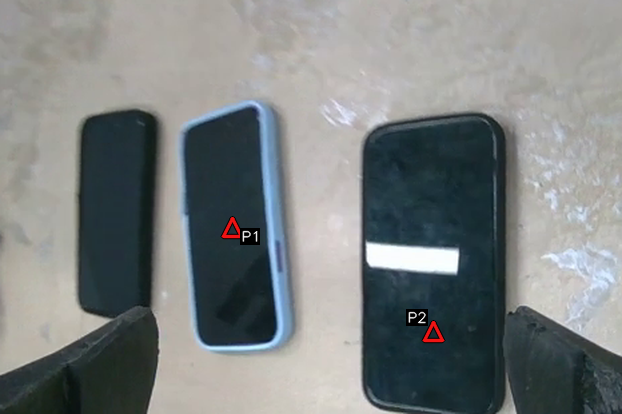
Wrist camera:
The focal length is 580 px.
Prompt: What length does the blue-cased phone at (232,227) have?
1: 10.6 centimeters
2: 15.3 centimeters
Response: 2

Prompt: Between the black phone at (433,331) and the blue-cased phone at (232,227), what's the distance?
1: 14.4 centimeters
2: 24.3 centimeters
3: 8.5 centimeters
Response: 1

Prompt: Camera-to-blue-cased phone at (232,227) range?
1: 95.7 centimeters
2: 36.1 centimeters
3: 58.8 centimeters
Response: 2

